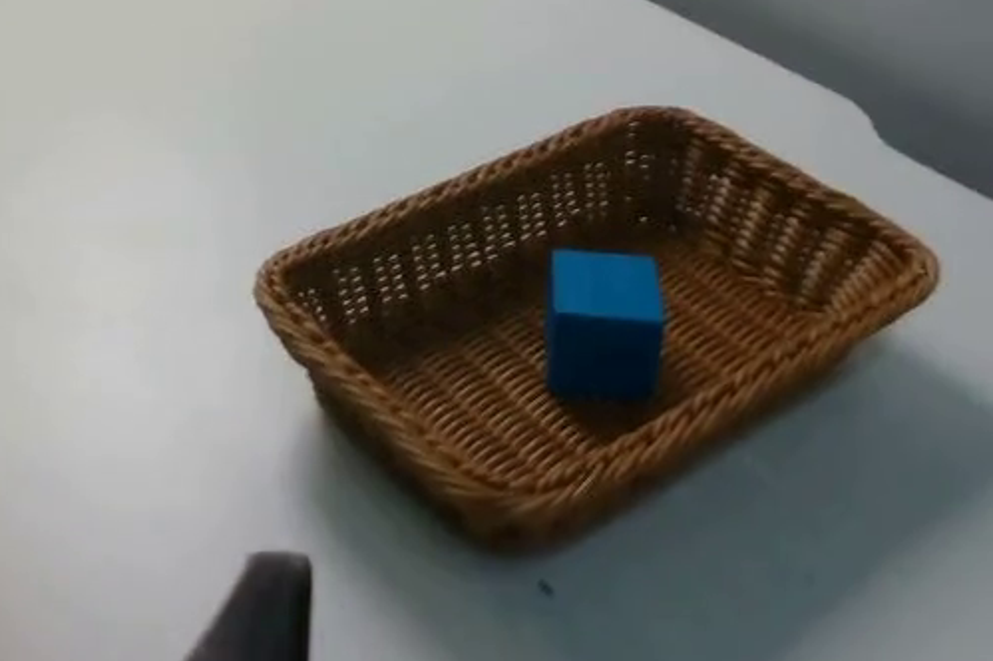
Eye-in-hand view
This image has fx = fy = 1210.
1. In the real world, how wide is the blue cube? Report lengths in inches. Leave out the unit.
2.1
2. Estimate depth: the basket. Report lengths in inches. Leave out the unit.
24.7
